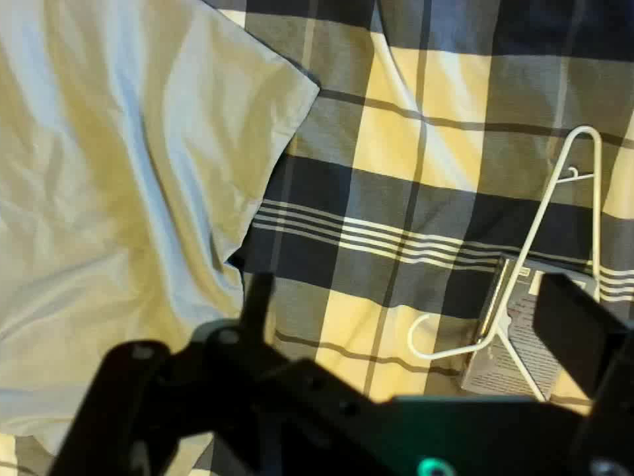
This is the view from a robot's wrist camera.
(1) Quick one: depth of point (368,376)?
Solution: 64.2cm
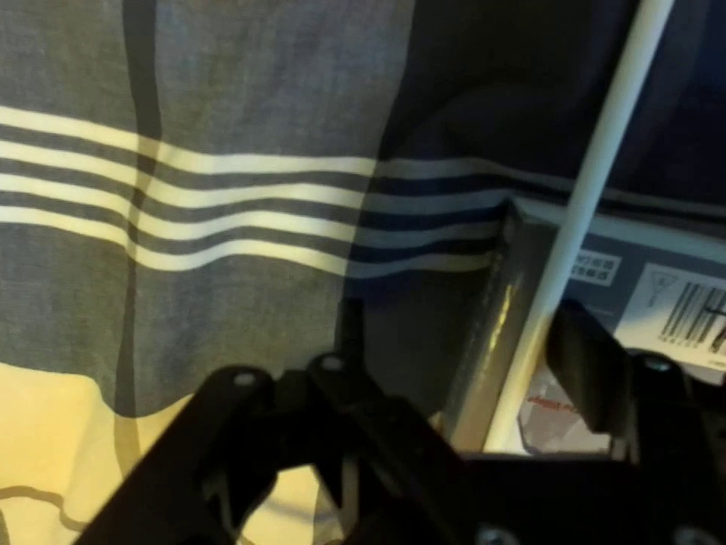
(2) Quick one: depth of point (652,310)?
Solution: 15.5cm
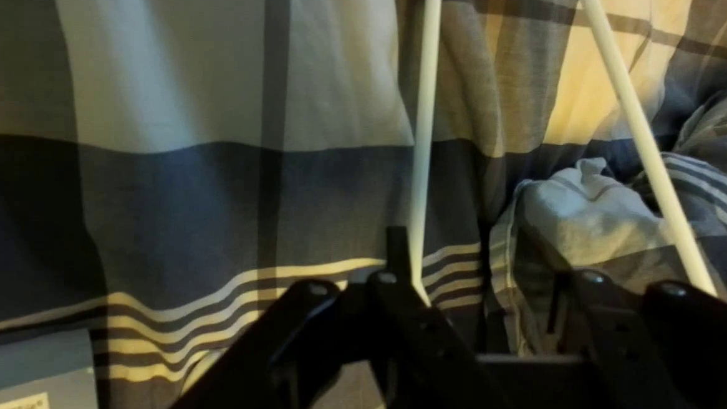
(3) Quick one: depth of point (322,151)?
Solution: 19.3cm
